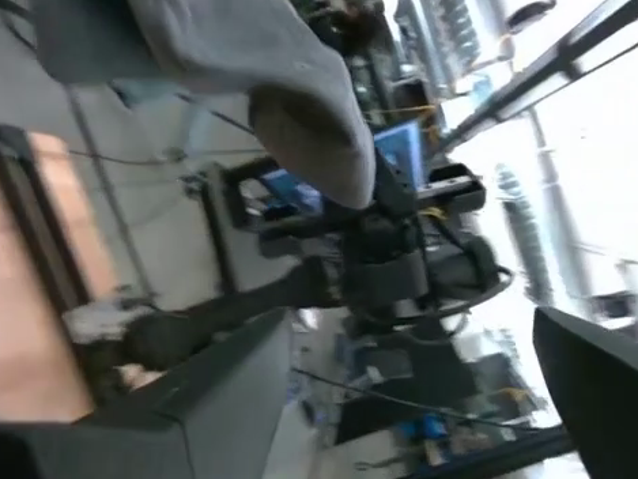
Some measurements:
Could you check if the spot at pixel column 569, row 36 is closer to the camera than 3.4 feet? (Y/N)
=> N
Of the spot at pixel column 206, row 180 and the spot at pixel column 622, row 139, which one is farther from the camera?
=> the spot at pixel column 622, row 139
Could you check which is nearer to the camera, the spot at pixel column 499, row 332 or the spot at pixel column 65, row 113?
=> the spot at pixel column 65, row 113
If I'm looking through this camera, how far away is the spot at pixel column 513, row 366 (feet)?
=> 14.5 feet
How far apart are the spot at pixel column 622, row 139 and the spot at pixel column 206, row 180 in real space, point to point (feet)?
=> 8.6 feet
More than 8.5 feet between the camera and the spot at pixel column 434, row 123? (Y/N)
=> Y
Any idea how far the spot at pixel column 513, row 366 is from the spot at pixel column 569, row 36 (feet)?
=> 11.8 feet
